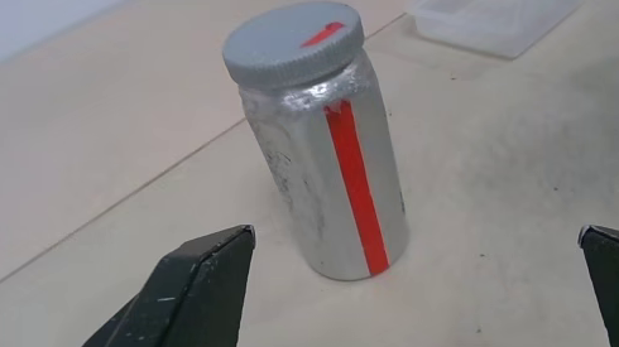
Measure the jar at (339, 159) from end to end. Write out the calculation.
Physical span ~ 11.6 cm
Opposite edges: (279, 8), (383, 270)
Span in pixels = sqrt((383 - 279)**2 + (270 - 8)**2) = 282 px
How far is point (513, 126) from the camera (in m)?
0.287
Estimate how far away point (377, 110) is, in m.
0.182
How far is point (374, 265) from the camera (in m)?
0.222
